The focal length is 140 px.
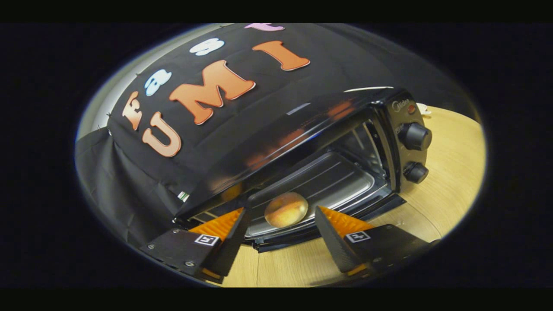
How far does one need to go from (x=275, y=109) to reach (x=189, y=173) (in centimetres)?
69.1

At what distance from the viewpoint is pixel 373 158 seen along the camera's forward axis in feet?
0.489

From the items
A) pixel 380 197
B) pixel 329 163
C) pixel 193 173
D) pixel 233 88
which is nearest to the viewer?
pixel 380 197

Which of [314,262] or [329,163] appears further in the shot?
[329,163]

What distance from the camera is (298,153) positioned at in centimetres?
12.0

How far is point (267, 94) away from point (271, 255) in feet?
2.267

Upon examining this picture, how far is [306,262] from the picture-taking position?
171 mm

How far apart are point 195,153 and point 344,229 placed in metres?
0.834

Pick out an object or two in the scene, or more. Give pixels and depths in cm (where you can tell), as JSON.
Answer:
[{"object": "black toaster oven", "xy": [302, 125]}, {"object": "wooden table", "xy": [449, 182]}, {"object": "round golden-brown bun", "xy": [286, 209], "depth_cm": 19.3}, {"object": "metal tray", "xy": [328, 179], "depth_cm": 22.9}]

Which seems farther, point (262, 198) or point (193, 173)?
point (193, 173)

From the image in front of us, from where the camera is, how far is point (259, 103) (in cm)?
61.7

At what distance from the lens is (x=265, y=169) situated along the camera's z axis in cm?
12.4

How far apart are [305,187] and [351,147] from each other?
0.116 metres

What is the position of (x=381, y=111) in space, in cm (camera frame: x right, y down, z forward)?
(8.8, -5.0, 9.2)

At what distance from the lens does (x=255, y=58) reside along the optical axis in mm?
496

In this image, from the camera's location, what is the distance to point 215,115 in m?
0.617

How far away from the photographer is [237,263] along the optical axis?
247 mm

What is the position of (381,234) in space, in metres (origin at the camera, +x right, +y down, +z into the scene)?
(0.068, 0.056, 0.063)
